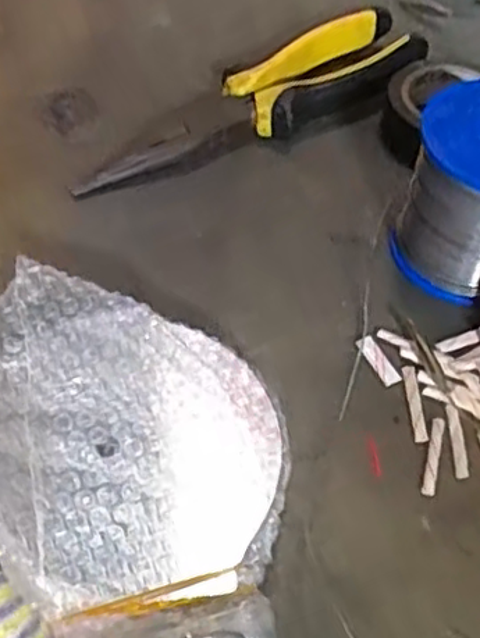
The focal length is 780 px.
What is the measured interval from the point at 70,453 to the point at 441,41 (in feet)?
1.116

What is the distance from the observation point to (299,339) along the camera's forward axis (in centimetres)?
32.6

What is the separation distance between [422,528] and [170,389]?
10.4 cm

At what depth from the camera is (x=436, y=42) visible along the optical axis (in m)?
0.470

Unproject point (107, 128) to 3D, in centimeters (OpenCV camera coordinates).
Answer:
(-6.4, -9.0, 39.4)

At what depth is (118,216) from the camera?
1.163ft

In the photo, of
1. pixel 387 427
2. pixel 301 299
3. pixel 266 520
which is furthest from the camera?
pixel 301 299

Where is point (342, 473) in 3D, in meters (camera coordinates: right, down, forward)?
(0.038, 0.058, 0.287)

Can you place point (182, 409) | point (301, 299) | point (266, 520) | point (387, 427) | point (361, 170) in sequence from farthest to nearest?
point (361, 170), point (301, 299), point (387, 427), point (182, 409), point (266, 520)

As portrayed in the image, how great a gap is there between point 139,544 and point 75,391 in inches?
2.55

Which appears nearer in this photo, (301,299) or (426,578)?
(426,578)

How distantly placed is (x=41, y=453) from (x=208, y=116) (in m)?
0.200

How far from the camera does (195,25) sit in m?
0.465

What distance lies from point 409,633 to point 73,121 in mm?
280

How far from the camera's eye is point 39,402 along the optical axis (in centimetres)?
27.0

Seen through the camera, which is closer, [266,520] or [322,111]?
[266,520]

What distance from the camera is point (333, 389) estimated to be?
1.019 ft

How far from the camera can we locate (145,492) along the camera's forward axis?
246 millimetres

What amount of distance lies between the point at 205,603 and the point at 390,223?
19.6 centimetres

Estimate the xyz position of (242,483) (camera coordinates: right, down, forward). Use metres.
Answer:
(0.001, 0.054, 0.251)

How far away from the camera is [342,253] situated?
0.348 meters

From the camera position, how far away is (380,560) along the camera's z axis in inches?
10.55

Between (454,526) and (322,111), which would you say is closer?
(454,526)
